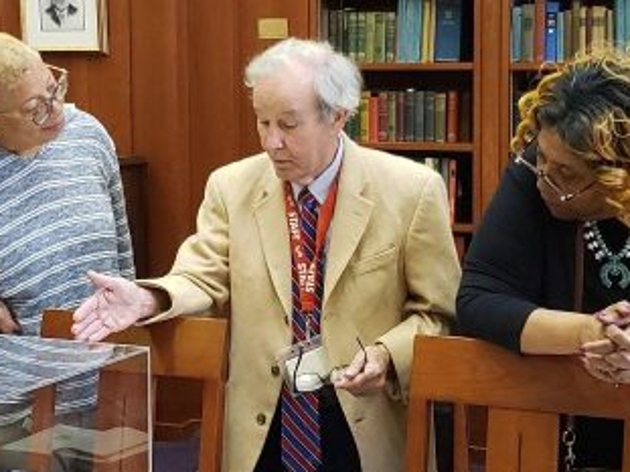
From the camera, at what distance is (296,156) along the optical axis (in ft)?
10.00

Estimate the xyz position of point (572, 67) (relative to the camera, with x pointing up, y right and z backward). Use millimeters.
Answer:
(290, 442, -2687)

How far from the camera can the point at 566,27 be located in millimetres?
5768

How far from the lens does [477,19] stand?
5.84 metres

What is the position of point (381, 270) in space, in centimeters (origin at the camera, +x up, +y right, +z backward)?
(-7, 13, -303)

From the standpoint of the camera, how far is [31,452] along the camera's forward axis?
7.15 ft

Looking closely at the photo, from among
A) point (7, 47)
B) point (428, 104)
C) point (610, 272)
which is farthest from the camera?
point (428, 104)

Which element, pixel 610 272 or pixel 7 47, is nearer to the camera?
pixel 610 272

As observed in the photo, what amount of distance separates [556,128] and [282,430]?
34.2 inches

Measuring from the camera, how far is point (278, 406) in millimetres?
3067

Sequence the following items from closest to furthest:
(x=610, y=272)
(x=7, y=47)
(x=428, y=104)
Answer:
(x=610, y=272), (x=7, y=47), (x=428, y=104)

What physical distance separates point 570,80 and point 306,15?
3.61 meters

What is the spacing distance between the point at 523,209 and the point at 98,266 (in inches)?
50.9

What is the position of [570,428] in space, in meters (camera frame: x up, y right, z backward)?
(-0.34, 0.46, -2.80)

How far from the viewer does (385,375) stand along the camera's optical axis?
9.43ft

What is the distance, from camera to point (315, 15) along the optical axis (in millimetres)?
6166

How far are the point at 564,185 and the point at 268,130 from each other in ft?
2.18

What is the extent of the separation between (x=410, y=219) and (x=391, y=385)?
33 centimetres

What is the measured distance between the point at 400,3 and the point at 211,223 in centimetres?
306

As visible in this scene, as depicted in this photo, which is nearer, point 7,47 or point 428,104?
point 7,47

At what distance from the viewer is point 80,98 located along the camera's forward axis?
6.43 m

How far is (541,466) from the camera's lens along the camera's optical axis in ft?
8.49
